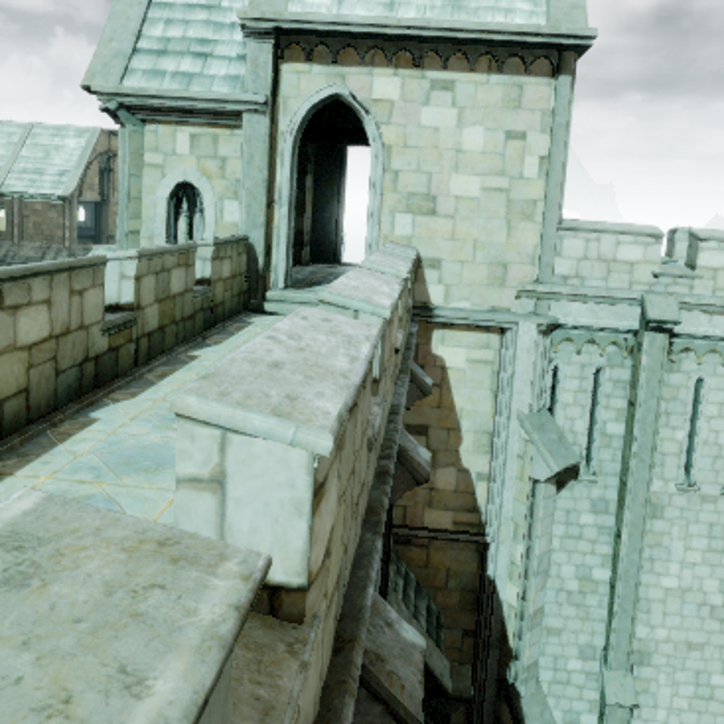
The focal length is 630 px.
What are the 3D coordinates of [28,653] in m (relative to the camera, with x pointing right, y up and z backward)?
(-0.59, -0.50, -1.26)

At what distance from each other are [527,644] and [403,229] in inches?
361

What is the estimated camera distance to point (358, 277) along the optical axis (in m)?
6.71

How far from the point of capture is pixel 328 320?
14.3ft

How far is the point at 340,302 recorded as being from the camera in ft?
17.8

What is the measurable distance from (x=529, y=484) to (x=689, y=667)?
18.6 ft

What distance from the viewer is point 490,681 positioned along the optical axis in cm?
1486

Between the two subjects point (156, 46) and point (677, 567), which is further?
point (677, 567)

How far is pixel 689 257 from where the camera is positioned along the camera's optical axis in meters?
12.7

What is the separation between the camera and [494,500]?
46.0 feet

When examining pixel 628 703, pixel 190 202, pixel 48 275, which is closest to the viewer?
pixel 48 275

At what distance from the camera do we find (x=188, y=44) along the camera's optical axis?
506 inches

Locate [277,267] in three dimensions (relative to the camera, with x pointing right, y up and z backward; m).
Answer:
(-1.77, 2.10, -13.40)

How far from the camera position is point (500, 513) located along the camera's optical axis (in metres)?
13.9

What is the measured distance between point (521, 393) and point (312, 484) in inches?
440

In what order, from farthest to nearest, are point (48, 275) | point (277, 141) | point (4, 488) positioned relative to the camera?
point (277, 141) → point (48, 275) → point (4, 488)

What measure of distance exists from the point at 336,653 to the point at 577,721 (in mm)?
13953

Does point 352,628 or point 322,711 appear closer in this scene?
point 322,711

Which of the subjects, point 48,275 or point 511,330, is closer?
point 48,275

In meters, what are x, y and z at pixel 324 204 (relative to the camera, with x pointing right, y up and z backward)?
(-1.15, 5.10, -19.57)

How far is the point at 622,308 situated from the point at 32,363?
1079cm

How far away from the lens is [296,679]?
245 cm

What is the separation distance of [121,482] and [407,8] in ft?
33.5
